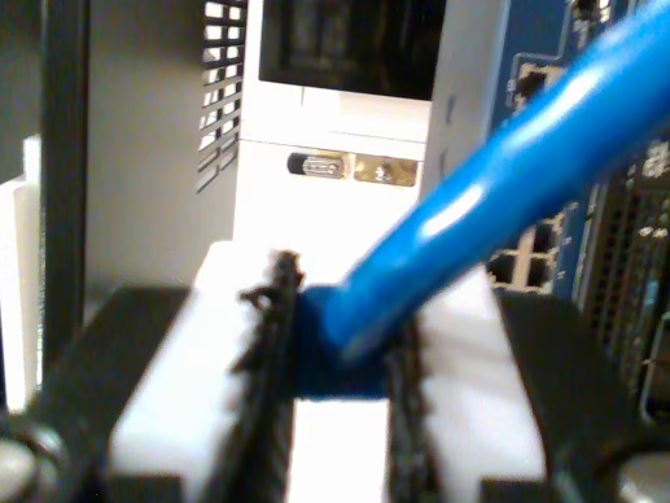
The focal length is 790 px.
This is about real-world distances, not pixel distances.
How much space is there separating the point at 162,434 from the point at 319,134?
2.977 metres

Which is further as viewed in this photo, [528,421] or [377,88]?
[377,88]

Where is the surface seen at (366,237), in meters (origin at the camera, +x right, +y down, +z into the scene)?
(0.119, -0.052, 3.027)

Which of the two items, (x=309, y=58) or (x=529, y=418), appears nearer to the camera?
(x=529, y=418)

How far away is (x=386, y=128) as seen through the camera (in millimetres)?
3030

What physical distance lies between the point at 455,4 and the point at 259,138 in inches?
101.74

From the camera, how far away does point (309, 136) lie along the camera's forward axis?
118.36 inches

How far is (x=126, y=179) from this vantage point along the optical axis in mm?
356

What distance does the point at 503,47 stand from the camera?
0.939ft

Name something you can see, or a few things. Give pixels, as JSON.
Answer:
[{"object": "cable", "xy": [524, 148]}]

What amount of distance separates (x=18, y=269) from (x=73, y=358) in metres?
0.262

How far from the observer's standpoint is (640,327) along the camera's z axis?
0.989ft

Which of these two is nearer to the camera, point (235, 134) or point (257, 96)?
point (235, 134)

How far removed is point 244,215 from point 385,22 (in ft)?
2.845

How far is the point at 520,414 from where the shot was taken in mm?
70

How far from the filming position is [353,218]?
9.927ft

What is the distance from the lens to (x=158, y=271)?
442 mm

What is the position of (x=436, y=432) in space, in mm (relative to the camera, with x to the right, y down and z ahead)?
(9, 16, 68)
